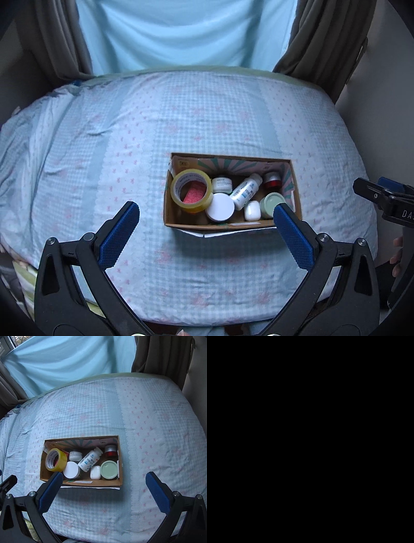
(1) How far away does the red jar near <272, 180> sit from the point where this was shot?
Options: 719 millimetres | 398 millimetres
Solution: 398 millimetres
(2) From the viewpoint of this shot, is the green-lidded jar near <272, 203> under 200 millimetres away?
Options: No | Yes
Solution: No
(3) What's the distance to the brown cardboard box near <167, 212> from the camera position?
Options: 490 millimetres | 124 millimetres | 196 millimetres | 310 millimetres
Solution: 310 millimetres
(4) Is it the light blue checked quilt near <207, 115> or the white-lidded jar near <220, 207> that's closer to the camera?
Options: the light blue checked quilt | the white-lidded jar
Solution: the white-lidded jar
(5) please estimate depth for the yellow tape roll near <190, 190>
Options: 378 millimetres | 765 millimetres
Solution: 378 millimetres
(6) Please tell me the depth of pixel <176, 146> as seen from the camera.
Options: 135 millimetres | 72 millimetres | 479 millimetres | 254 millimetres
Solution: 479 millimetres
